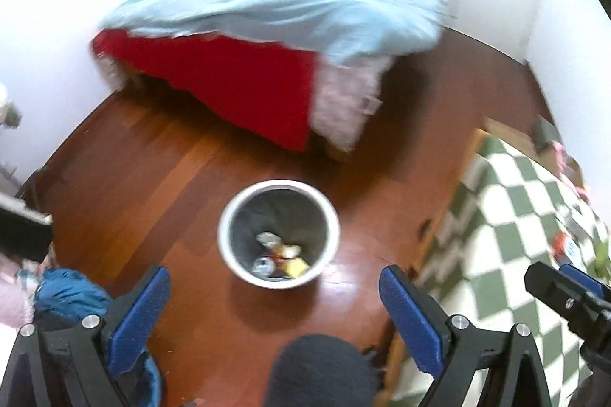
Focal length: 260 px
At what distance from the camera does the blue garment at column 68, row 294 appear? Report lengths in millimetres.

514

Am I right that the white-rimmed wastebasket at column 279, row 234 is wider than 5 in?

Yes

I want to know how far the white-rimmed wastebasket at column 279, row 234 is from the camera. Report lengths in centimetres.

71.4

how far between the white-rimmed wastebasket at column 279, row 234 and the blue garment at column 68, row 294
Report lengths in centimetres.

64.6

